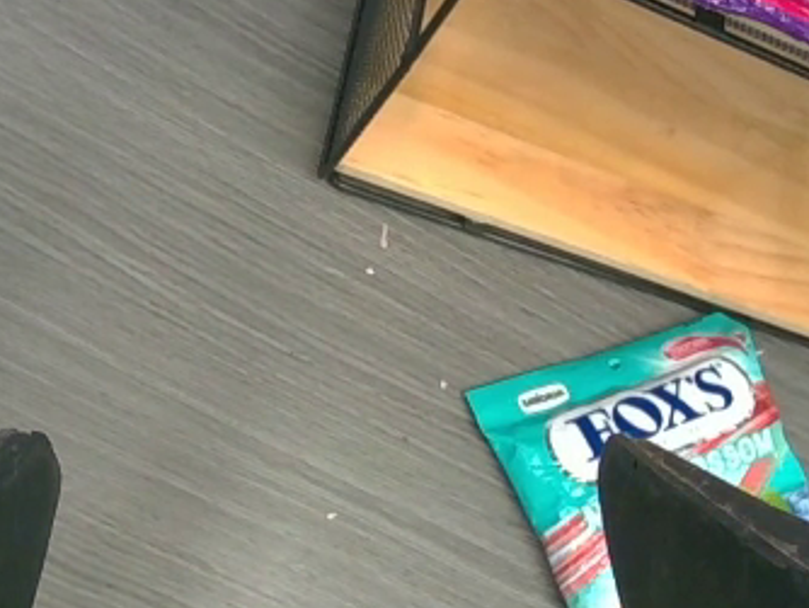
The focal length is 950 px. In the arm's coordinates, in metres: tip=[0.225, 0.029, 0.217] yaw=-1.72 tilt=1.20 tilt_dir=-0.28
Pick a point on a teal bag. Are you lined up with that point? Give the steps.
Teal bag: pixel (686, 391)
Spot straight below the gripper: (146, 553)
Offset right in the picture ≈ 0.213 m
Offset up in the picture ≈ 0.067 m
Picture right, in the arm's axes = (cos(yaw), sin(yaw)) = (cos(-1.72), sin(-1.72)) = (-0.149, -0.989)
Picture up, in the arm's axes = (-sin(yaw), cos(yaw)) = (0.989, -0.149)
Move = offset right × picture right + offset up × picture up = 0.213 × (-0.149, -0.989) + 0.067 × (0.989, -0.149) = (0.035, -0.221) m
Target = tip + move = (0.225, 0.029) + (0.035, -0.221) = (0.260, -0.192) m
Distance to move = √(0.035² + (-0.221)²) = 0.224 m
Lined up (within 0.02 m)? 0.224 ≥ 0.02, so no
